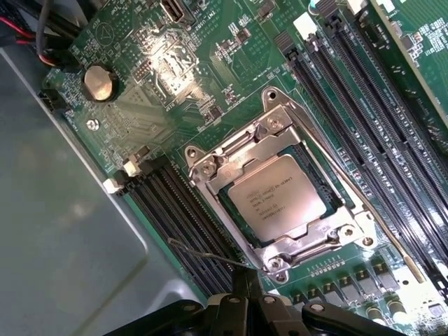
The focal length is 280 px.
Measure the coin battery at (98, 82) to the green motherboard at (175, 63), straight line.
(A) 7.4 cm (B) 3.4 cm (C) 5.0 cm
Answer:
(C) 5.0 cm
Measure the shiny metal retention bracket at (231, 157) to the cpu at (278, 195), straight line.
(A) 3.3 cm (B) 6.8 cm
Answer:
(A) 3.3 cm
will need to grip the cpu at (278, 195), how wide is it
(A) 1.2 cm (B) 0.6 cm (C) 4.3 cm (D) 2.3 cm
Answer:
(C) 4.3 cm
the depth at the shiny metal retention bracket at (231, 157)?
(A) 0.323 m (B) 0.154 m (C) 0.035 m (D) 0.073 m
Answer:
(B) 0.154 m
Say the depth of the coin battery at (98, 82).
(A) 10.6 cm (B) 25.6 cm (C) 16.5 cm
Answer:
(C) 16.5 cm
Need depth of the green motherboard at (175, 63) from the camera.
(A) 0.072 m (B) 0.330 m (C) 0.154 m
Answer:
(C) 0.154 m
